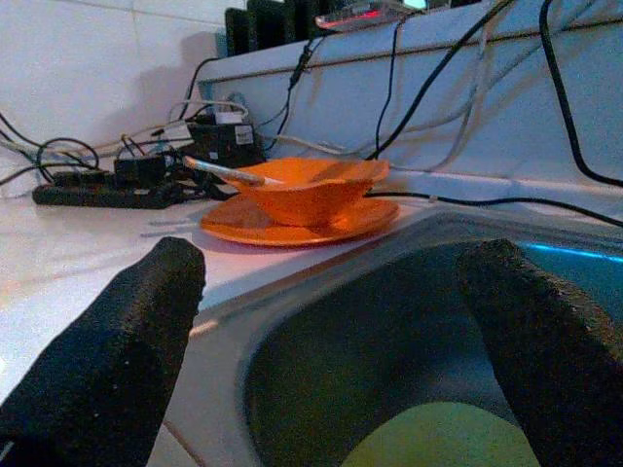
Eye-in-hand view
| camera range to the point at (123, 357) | 6.2 cm. |
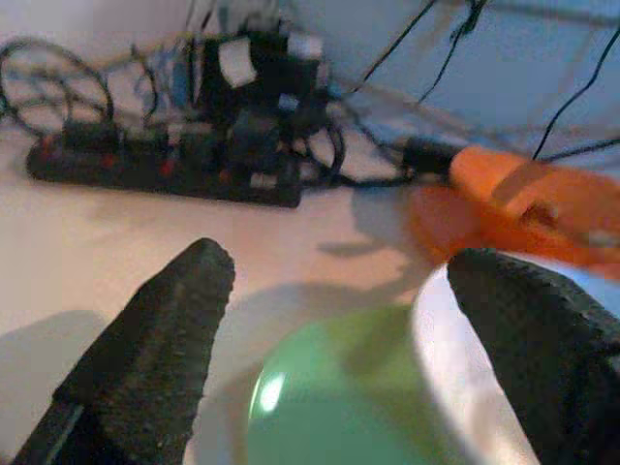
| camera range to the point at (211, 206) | 35.6 cm. |
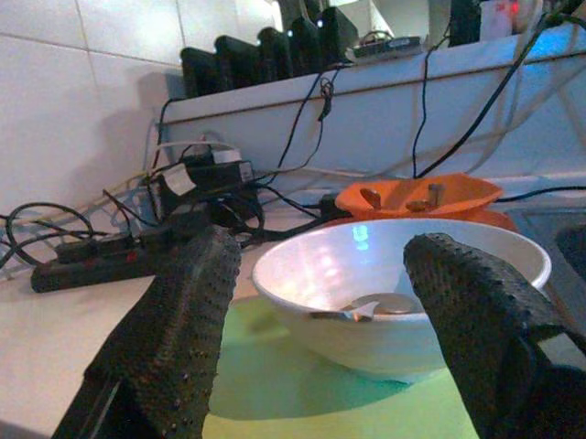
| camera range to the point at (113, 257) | 46.4 cm. |
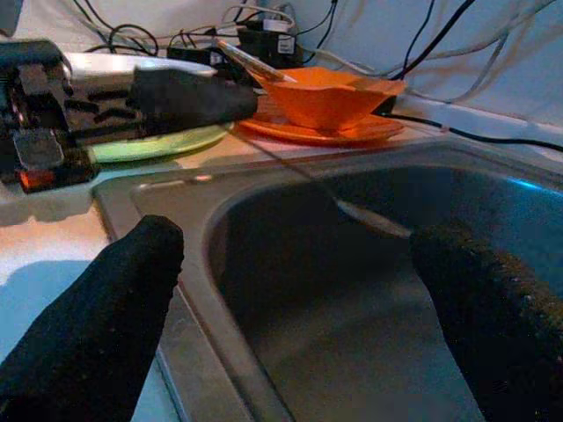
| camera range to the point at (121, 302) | 6.5 cm. |
